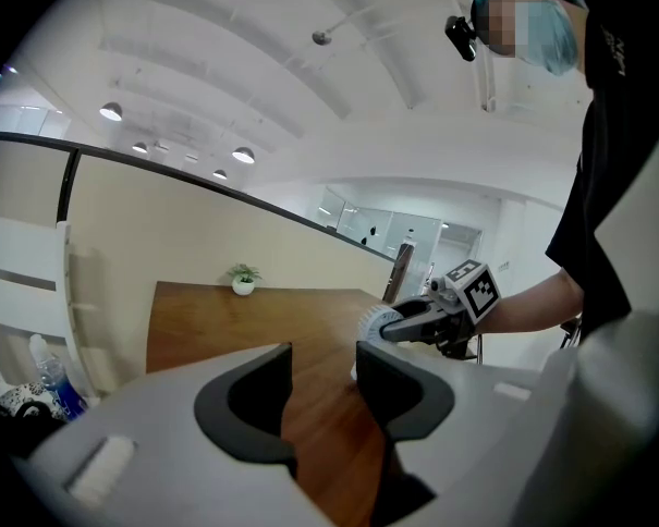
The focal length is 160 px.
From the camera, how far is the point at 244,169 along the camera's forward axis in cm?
462.0

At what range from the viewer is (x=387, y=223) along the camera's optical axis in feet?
13.793

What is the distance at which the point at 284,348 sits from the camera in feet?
0.322

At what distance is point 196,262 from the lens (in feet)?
1.218

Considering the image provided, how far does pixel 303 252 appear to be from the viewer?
0.638m

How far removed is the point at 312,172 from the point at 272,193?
1566 mm

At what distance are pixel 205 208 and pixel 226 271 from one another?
0.613ft

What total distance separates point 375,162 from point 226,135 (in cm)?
407.3

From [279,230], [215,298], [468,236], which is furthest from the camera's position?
[468,236]

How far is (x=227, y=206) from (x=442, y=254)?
14.654 ft

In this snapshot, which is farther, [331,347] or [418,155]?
[418,155]

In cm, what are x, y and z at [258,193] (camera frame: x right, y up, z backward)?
(-223.7, 222.7, -474.9)

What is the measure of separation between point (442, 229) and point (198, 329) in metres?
4.574

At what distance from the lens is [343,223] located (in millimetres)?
4808

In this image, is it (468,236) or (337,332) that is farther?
(468,236)

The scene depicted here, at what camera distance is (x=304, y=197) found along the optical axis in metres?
3.728

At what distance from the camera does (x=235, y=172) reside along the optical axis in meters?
4.498

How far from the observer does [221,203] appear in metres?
0.379

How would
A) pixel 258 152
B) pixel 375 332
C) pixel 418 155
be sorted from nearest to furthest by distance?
pixel 375 332
pixel 418 155
pixel 258 152

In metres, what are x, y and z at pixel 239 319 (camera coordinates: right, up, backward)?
(-0.196, -0.122, -0.321)

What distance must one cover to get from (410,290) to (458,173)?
2728 millimetres

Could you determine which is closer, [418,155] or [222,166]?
[418,155]

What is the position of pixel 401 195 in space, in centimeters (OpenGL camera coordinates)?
(180.5, 171.7, -377.3)
